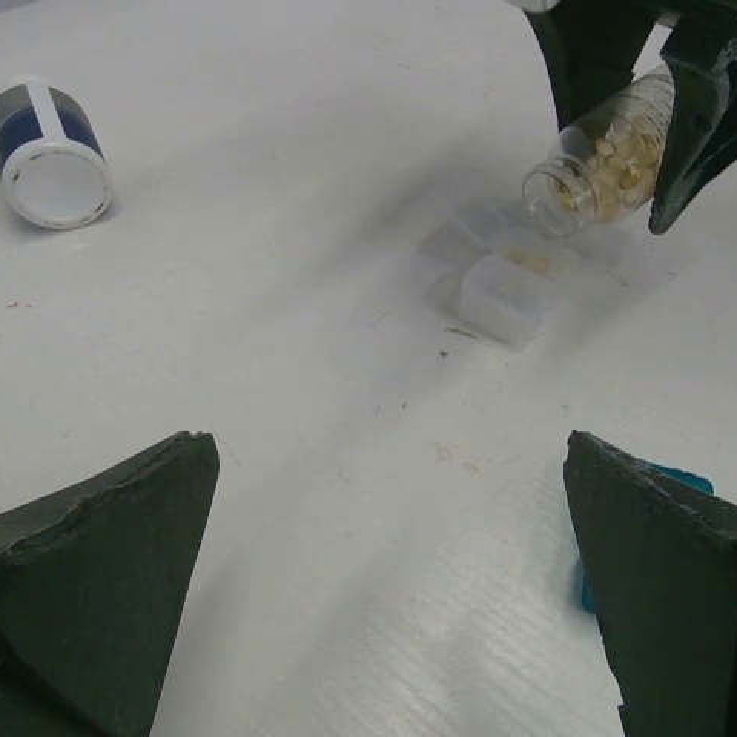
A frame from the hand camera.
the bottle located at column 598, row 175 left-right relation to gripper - right
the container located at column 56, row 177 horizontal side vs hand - left
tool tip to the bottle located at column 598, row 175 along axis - 6.0 inches
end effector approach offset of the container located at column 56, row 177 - 7.2 inches
